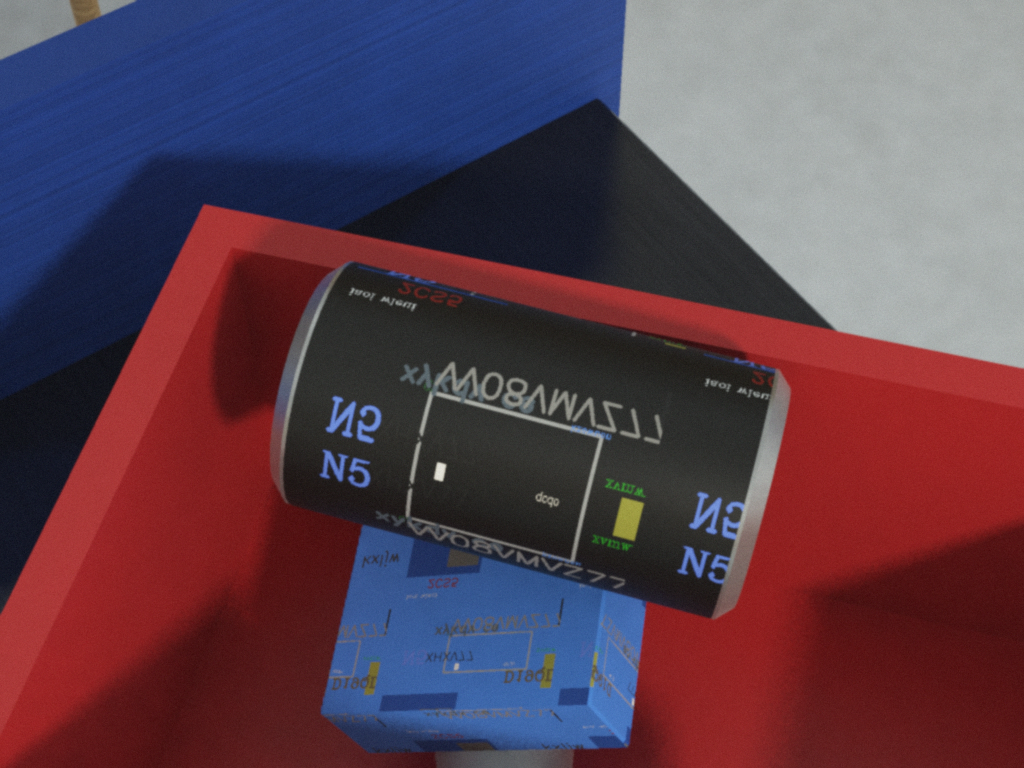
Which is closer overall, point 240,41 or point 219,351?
point 219,351

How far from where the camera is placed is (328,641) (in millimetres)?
547

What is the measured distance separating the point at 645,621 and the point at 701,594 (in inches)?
5.04

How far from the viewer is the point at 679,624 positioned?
0.550 metres

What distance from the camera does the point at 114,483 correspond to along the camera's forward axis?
0.443 meters

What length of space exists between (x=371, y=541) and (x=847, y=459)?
13.9 cm

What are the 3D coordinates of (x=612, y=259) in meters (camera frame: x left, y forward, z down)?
(-0.037, 0.643, -0.046)

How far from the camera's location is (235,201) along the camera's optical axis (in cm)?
60.8

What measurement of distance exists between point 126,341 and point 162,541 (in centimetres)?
15.5

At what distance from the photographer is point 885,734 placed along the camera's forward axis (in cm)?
52.7

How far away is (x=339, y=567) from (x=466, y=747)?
0.328ft

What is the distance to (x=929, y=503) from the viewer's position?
500mm

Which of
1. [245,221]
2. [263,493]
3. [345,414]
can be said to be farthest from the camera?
[263,493]

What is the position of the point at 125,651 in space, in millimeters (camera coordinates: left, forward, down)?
(105, 473, 73)

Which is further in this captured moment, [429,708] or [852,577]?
[852,577]

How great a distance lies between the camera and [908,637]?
54.7 centimetres

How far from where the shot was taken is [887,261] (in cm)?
168.3

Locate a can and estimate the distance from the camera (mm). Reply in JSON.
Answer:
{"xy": [528, 437], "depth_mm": 418}
